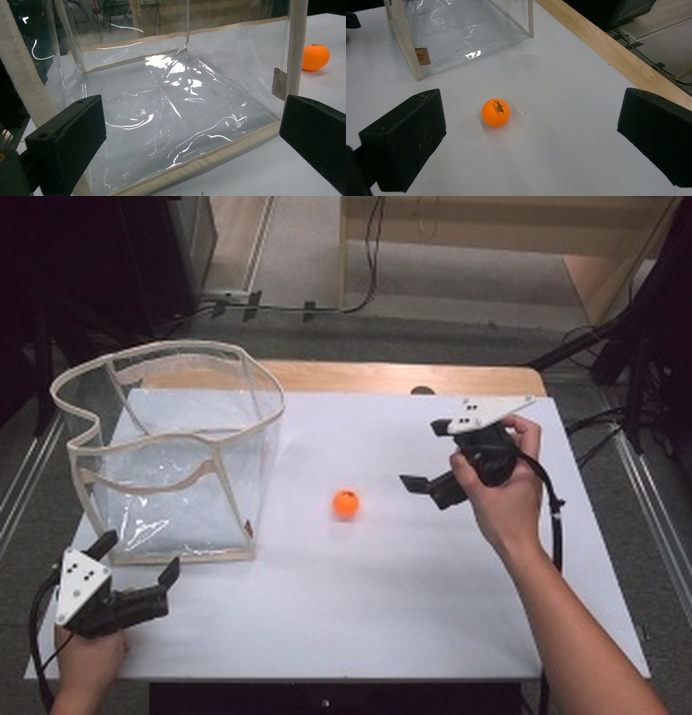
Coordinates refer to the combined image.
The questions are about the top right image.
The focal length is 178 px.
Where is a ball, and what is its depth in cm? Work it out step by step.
Location: (495, 113)
Endpoints: (481, 112), (509, 112)
Apparent span = 509 − 481 = 28 px
Real span ≈ 3.8 cm
Distance = focal length × real span / apparent span = 178 × 3.8 / 28 = 24.2 cm
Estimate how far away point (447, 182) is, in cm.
21.9
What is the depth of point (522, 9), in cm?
44.9
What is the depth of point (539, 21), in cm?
42.2
